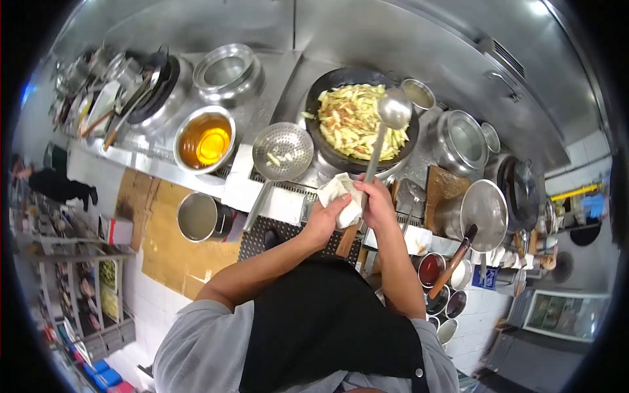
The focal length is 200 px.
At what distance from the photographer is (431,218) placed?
859 mm

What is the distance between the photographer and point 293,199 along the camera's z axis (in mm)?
743

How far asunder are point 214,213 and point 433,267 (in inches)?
46.16

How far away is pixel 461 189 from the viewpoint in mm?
856

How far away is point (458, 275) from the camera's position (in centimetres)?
74.4

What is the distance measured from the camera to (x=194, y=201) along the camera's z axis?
0.970 m

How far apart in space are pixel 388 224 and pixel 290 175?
0.479 metres

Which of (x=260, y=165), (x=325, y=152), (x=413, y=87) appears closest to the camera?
(x=325, y=152)

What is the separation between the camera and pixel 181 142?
2.299 ft

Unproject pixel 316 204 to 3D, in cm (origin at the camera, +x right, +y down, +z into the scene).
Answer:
(-0.2, 1.4, 43.6)

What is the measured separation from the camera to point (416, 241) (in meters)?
0.770

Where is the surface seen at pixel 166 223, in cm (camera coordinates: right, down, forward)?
(-131.8, 22.3, 138.9)

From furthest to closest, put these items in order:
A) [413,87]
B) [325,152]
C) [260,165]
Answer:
[413,87]
[260,165]
[325,152]

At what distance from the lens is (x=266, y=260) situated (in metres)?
0.403

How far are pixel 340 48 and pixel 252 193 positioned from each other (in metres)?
0.916

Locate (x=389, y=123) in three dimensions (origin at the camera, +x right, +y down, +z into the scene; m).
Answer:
(0.215, -0.223, 0.547)

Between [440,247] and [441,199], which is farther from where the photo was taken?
[441,199]

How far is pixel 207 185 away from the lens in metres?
0.713

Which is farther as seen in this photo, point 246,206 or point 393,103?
point 246,206

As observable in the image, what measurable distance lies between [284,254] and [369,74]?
32.80 inches

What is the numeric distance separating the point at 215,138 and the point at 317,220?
662 mm

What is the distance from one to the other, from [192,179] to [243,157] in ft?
0.779

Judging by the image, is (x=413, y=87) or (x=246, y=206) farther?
(x=413, y=87)
